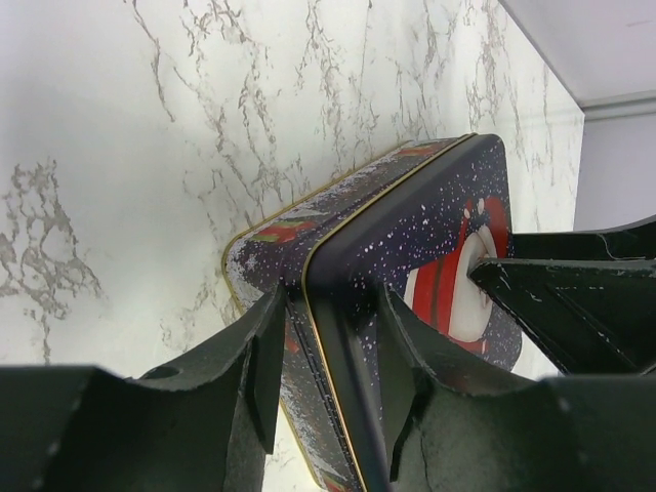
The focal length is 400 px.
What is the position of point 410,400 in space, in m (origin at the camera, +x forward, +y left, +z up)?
(0.081, -0.015, -0.031)

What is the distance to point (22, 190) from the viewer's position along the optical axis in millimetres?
126

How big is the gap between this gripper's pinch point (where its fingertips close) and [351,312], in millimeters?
13

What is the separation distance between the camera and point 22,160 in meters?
0.12

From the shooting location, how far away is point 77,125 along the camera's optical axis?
135 millimetres

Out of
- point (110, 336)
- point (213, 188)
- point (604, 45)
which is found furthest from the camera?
point (604, 45)

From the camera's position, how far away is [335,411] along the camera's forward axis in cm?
15.5

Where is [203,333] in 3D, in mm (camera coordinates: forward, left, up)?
(176, 57, -38)

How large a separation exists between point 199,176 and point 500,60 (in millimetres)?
332

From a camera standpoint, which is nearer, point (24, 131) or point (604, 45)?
point (24, 131)

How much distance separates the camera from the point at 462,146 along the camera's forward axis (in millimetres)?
219

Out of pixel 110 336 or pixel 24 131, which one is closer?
pixel 24 131

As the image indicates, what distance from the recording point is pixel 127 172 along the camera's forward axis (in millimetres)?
148

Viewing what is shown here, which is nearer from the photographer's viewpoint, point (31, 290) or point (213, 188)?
point (31, 290)

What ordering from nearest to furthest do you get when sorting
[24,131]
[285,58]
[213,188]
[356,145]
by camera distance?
1. [24,131]
2. [213,188]
3. [285,58]
4. [356,145]

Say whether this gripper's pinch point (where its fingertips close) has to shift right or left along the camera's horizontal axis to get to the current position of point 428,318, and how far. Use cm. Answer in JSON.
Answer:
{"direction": "right", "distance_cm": 4.5}

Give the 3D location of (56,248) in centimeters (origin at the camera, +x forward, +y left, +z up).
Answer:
(13.4, 9.3, 0.0)

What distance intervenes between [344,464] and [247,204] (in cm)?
12.4

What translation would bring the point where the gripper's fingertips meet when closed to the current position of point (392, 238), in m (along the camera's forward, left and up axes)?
(0.009, -0.024, 0.022)

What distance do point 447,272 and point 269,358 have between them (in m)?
0.12

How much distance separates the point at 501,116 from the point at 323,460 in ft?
1.13

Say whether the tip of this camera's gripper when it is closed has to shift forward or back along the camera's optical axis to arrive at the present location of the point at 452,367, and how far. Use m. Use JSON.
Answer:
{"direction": "back", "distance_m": 0.072}

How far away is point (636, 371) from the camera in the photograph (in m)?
0.17

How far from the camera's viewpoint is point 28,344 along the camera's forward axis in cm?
13.1

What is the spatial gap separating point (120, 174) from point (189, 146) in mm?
30

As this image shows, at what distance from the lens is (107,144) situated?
5.60 inches

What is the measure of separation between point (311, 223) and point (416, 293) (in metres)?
0.06
